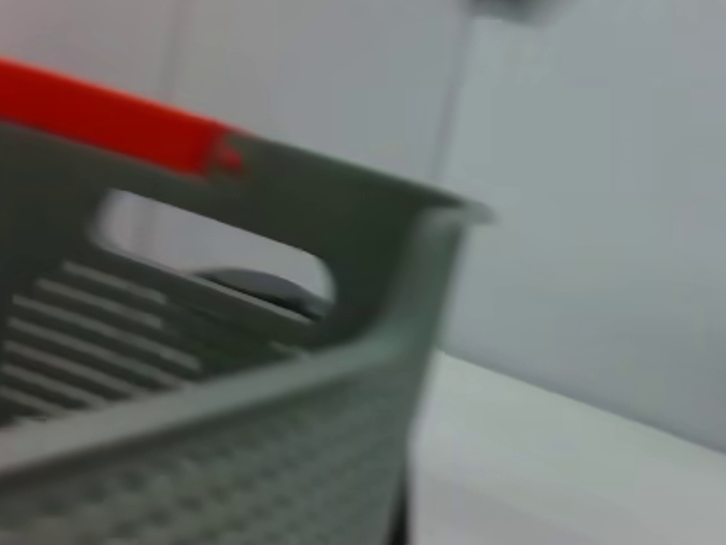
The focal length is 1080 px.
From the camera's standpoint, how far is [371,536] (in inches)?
13.61

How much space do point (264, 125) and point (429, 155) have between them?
0.251m

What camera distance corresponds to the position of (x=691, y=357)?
0.863 meters

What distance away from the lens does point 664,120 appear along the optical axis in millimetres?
853

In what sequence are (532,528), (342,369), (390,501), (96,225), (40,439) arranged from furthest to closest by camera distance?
1. (532,528)
2. (96,225)
3. (390,501)
4. (342,369)
5. (40,439)

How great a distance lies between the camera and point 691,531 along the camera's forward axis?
662 millimetres

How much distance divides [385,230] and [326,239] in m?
0.026

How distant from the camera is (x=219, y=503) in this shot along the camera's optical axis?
0.246 metres

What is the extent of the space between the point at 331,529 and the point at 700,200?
2.029 ft

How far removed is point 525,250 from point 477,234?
4.5cm

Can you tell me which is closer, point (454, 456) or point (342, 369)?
point (342, 369)

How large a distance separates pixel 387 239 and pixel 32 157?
0.531ft

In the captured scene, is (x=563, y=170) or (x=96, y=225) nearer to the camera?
(x=96, y=225)

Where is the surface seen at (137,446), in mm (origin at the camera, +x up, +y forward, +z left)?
(-33, 207, 42)

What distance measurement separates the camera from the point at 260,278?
50.0 centimetres

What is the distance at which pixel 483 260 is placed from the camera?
0.933 metres

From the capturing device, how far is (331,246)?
0.399 m

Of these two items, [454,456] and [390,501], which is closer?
[390,501]

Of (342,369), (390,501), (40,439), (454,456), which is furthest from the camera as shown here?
(454,456)

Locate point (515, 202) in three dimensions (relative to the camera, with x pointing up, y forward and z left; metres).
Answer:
(0.060, 0.914, -0.129)

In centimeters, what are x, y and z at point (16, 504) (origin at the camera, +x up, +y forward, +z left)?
(-4.0, 19.0, 5.9)

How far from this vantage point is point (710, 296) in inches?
33.49

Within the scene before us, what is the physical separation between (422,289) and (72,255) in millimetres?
204
